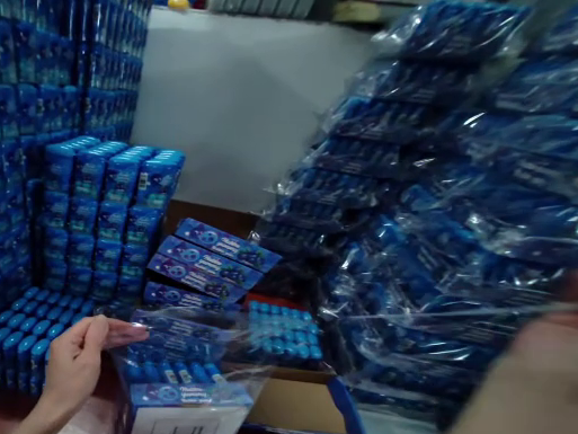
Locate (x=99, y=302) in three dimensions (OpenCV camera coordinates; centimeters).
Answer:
(-26.4, 16.7, 48.7)

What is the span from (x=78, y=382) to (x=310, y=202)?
26.47 inches

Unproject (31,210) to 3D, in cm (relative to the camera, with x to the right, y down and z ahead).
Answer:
(-33.2, -2.9, 42.3)

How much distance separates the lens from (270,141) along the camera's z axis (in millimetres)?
948

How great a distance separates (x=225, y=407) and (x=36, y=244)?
39.1 cm

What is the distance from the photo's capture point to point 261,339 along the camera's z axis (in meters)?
0.620

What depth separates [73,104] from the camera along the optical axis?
50.6 cm

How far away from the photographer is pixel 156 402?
30.2 centimetres

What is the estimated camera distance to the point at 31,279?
18.03 inches

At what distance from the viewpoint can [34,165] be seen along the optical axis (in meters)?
0.419

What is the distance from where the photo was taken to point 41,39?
0.397 m

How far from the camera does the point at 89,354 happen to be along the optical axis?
0.845ft

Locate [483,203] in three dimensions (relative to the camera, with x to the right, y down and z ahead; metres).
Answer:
(0.195, -0.010, 0.565)

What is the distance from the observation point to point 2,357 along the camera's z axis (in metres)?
0.329
